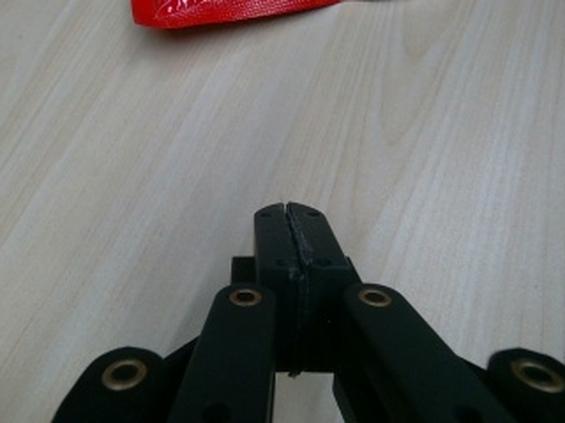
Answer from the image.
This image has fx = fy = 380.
1. What is the distance between the camera and the spot at x=122, y=124 (cm)? Digits only.
15.1
2. Say the depth of the spot at x=20, y=53. Answer in cm. Digits only.
16.3
3. Please determine how far apart the spot at x=426, y=214 and the spot at x=20, y=53 are. Answer in cm. Digits only.
18.6
4. Along the viewing direction, how far away is the spot at x=189, y=127 (cm)? Digits only.
15.1
5. Camera-to-spot at x=389, y=326 range (cm)? Digits only.
6.5
6. From the camera, how far is the spot at x=140, y=194 (cm)? Digits only.
14.0
7. Can you tell how far the spot at x=426, y=214 is from the camera (cm)? Digits only.
14.0
